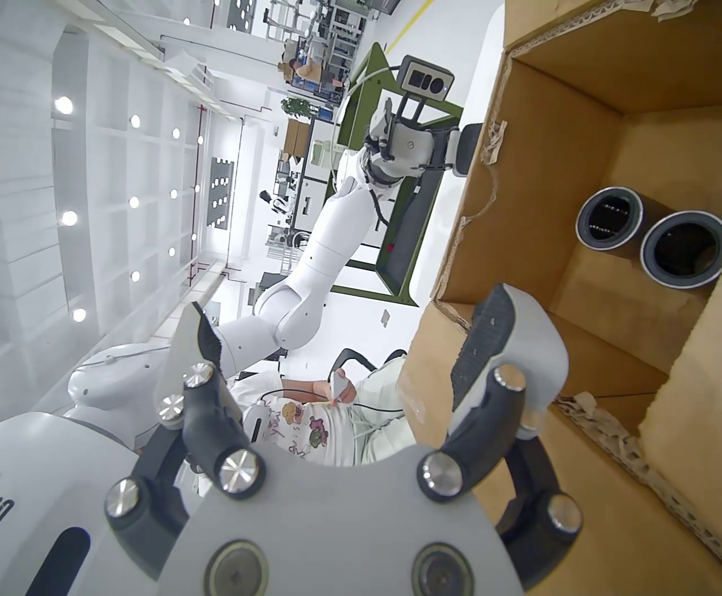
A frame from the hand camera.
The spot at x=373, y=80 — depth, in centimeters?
68.8

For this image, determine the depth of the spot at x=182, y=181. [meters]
6.391

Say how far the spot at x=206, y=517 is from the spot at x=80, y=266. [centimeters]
599.9

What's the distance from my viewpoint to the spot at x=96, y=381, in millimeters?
318

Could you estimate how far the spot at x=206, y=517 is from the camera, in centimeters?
4.9

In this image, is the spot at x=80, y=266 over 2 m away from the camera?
yes

